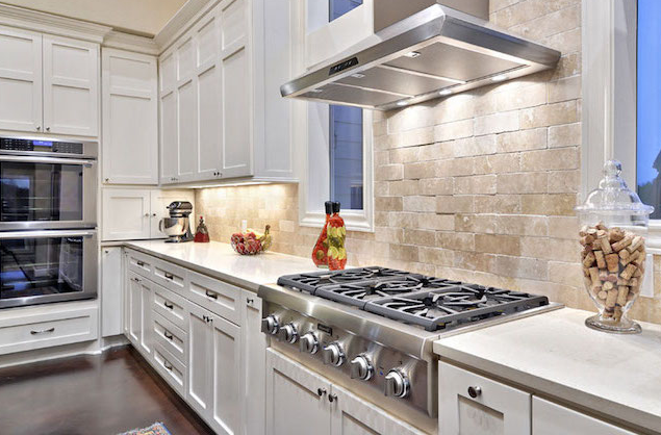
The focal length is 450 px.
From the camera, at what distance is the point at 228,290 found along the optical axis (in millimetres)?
2199

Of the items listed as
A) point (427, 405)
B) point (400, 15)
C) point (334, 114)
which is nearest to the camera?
point (427, 405)

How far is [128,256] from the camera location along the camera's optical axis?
3.90 metres

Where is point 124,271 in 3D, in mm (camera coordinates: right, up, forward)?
(-1815, -471, 4011)

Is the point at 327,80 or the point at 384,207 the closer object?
the point at 327,80

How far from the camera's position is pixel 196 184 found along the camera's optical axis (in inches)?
143

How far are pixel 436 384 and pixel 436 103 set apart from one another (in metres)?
1.26

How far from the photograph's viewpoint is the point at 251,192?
3.46m

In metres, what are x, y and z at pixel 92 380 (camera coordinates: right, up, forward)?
(-1.73, -1.18, 3.33)

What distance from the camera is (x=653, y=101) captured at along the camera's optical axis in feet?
4.61

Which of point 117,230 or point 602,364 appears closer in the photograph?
point 602,364

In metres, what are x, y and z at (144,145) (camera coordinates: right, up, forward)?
(-1.71, 0.67, 4.16)

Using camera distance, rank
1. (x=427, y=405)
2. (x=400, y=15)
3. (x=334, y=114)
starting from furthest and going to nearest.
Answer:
1. (x=334, y=114)
2. (x=400, y=15)
3. (x=427, y=405)

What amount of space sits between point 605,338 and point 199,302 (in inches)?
78.1

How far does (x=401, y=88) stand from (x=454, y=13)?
0.58 meters

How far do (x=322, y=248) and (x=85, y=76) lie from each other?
287 cm

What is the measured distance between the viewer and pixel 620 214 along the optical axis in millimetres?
1224

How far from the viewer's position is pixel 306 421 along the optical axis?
5.41 ft

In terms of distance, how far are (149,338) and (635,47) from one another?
3.35 metres

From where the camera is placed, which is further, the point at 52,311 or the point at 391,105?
the point at 52,311

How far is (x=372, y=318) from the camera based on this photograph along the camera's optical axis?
1.35m

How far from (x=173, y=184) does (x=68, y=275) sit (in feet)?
3.74

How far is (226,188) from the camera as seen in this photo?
3870 millimetres
